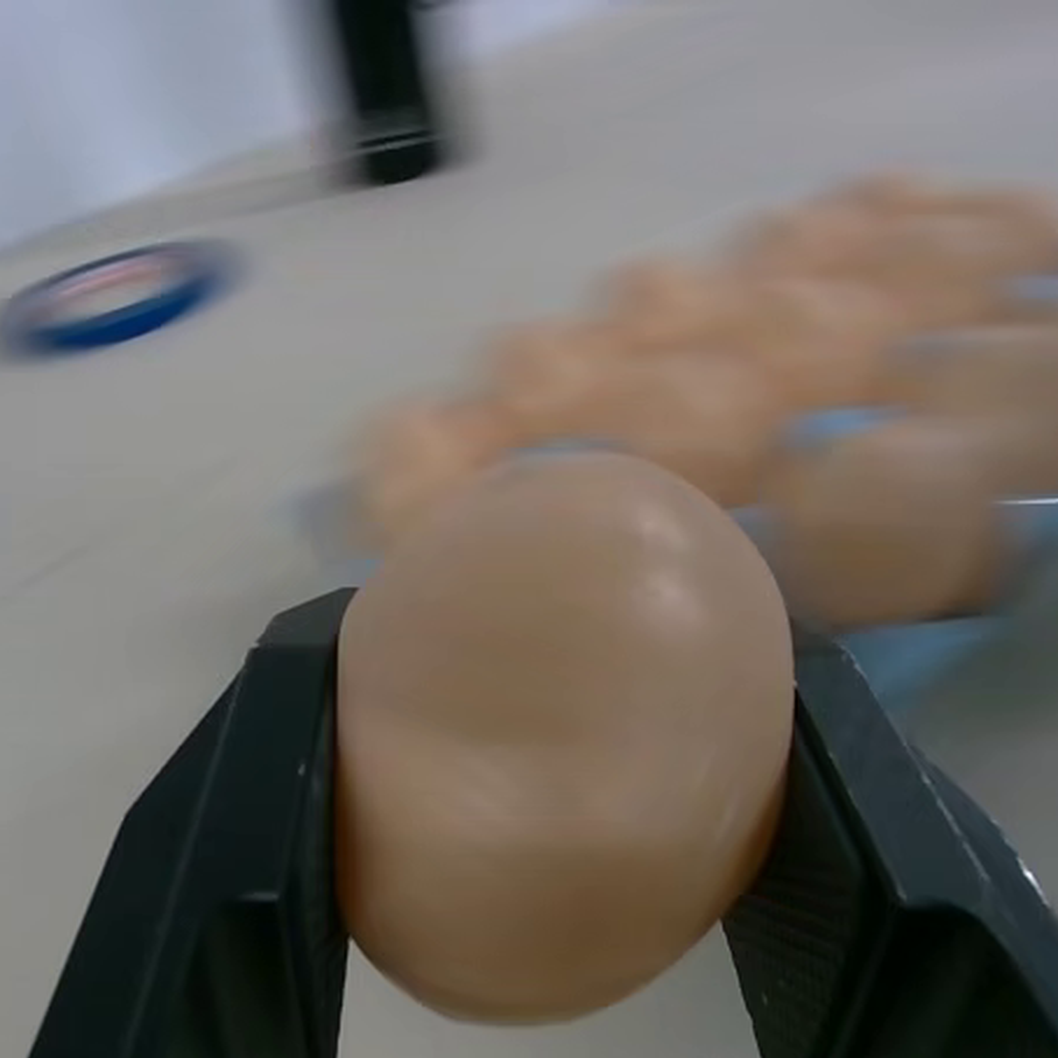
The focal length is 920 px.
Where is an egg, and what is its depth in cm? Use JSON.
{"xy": [565, 700], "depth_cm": 6.5}
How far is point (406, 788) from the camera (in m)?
0.066
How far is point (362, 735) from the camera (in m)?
0.068
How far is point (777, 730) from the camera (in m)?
0.067
